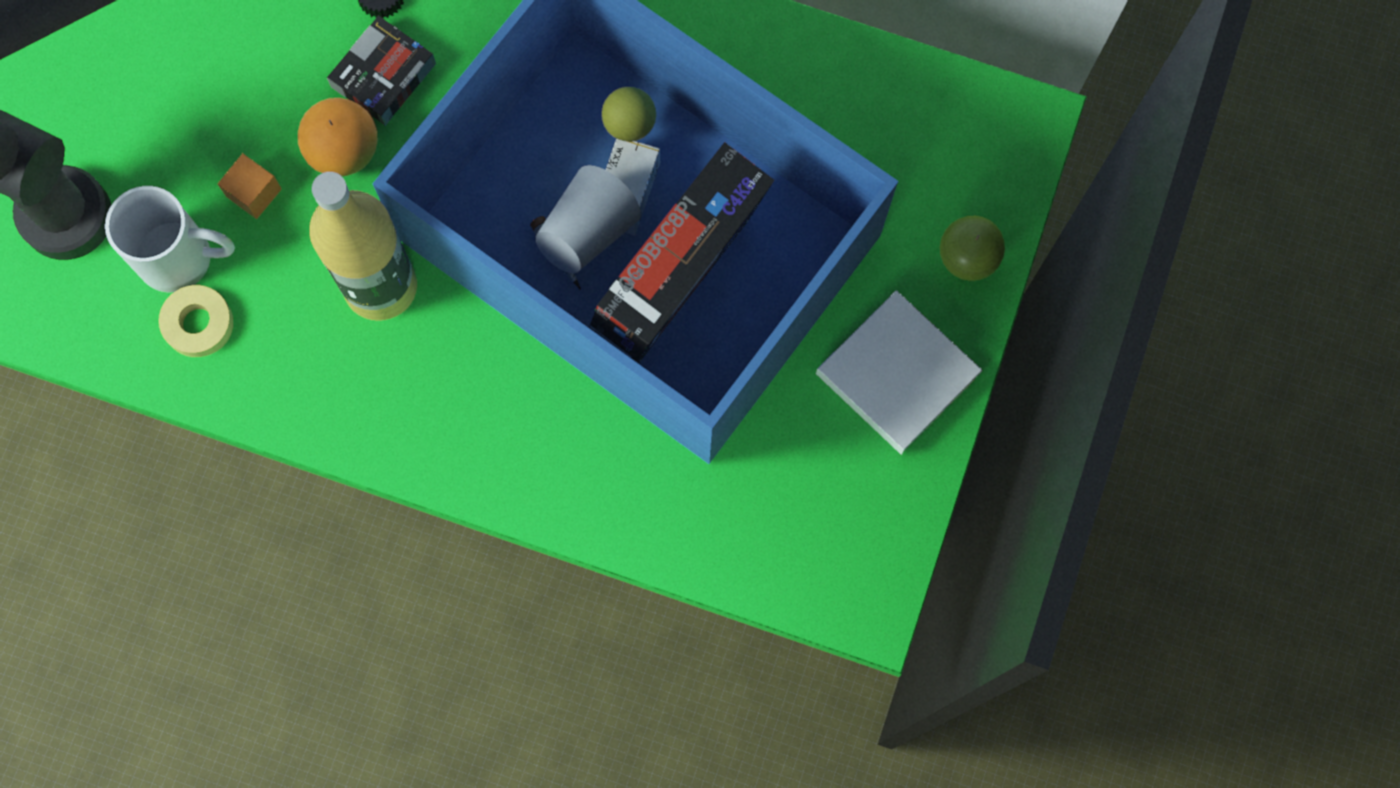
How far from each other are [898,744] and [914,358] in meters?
0.748

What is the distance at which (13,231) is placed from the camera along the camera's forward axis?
6.672 feet

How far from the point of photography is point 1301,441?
108.78 inches

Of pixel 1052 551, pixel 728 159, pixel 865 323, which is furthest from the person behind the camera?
pixel 865 323

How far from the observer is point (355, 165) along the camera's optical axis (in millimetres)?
2007

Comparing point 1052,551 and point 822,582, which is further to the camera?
point 822,582

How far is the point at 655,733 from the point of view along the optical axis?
8.733ft

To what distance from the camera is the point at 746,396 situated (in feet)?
6.227

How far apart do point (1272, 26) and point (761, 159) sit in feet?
3.926

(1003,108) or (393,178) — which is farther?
(1003,108)

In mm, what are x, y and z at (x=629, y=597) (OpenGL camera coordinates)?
(-97, -279, -2704)

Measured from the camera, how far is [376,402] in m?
1.996

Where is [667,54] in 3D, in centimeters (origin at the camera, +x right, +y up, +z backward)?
(-3.2, 33.8, -196.2)

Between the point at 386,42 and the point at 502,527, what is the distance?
1.719ft

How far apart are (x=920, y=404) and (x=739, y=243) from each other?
9.91 inches

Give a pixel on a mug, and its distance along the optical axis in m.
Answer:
(154, 232), 2.031 m

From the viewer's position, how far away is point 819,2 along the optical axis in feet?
7.790

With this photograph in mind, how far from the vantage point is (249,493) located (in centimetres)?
273.2

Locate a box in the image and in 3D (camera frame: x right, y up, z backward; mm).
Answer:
[680,253], at (-18, 132, -1857)
